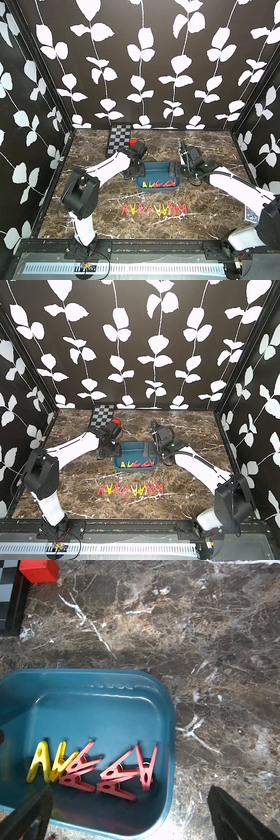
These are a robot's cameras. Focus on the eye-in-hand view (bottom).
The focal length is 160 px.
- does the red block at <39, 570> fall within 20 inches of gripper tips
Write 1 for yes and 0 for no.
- 1
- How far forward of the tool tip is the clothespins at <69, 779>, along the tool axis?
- around 4.0 inches
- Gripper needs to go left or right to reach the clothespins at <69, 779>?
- left
